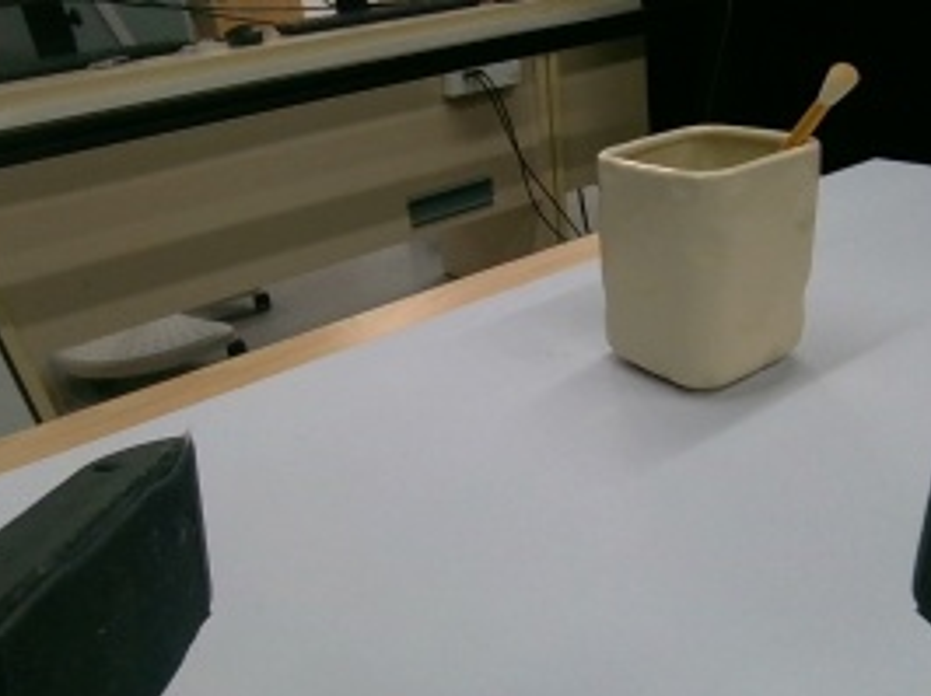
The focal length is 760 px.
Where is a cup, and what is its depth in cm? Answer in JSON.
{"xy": [712, 257], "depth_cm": 32.7}
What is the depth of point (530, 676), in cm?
23.7
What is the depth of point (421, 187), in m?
1.606
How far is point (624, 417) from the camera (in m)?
0.359
